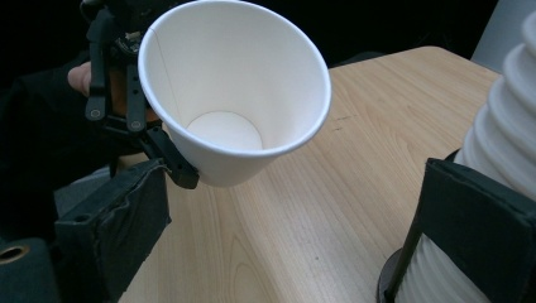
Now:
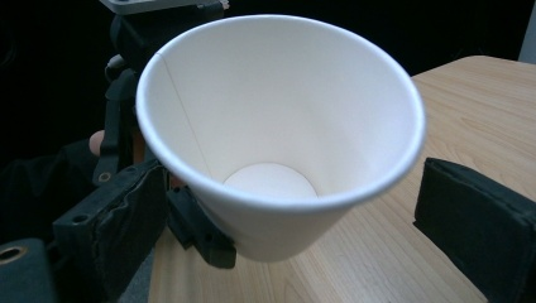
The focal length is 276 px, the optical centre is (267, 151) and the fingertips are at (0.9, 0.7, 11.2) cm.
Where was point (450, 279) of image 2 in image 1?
[366, 241]
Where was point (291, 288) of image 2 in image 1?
[238, 242]
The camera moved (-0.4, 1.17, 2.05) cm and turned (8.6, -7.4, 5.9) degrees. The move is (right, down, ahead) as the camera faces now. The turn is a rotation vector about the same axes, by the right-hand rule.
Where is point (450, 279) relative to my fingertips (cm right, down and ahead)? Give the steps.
Same point in image 1: (366, 241)
Lens distortion: small
Without the rotation = (366, 241) rotated by (-8.6, 7.4, -5.9) degrees = (429, 283)
Shift in x = 429 - 450 = -21 px
Pixels from centre = 429 - 267 = 162 px
Depth = (focal length × move right - pixels from centre × move ahead) / shift = (276 × (-0.4) - 162 × 2.05) / (-21) = (-110.4 - 332.1) / (-21) = -442.5 / (-21) = 21.1 cm
Right of the camera ≈ 14.2 cm
Down from the camera ≈ 9.9 cm
Offset = (right, down, depth) - fingertips = (14.2, 9.9, 21.1) - (0.9, 0.7, 11.2) = (13.3, 9.2, 9.9) cm
Between the fingers? no
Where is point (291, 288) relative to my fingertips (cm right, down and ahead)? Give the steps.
Same point in image 1: (238, 242)
Lens distortion: small
Without the rotation = (238, 242) rotated by (-8.6, 7.4, -5.9) degrees = (285, 291)
Shift in x = 285 - 291 = -6 px, too small to triangulate
Depth by eye ≈ 22.9 cm
Right of the camera = (x - centre x) × depth / focal length = (291 - 267) × 22.9 / 276 = 2.0 cm
Down from the camera = (y - centre y) × depth / focal length = (288 - 151) × 22.9 / 276 = 11.4 cm
Offset = (right, down, depth) - fingertips = (2.0, 11.4, 22.9) - (0.9, 0.7, 11.2) = (1.1, 10.7, 11.7) cm
Between the fingers? no
